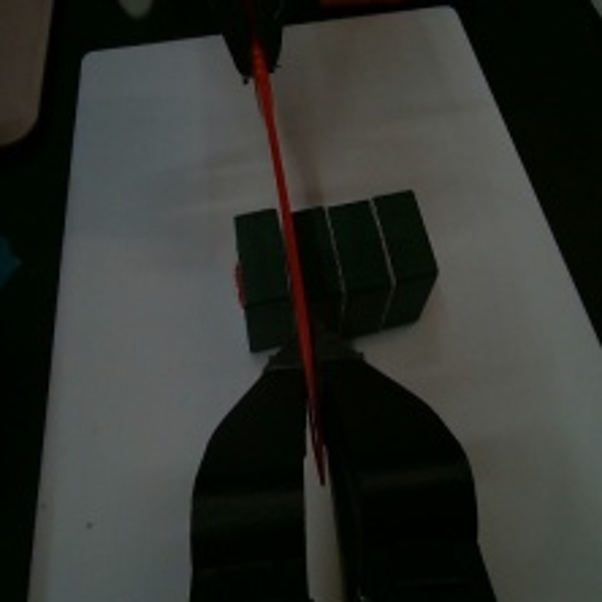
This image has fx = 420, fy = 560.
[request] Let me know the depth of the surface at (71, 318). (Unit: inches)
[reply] 8 in
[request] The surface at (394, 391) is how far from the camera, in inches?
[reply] 4 in
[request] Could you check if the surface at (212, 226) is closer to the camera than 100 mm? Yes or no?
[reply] no
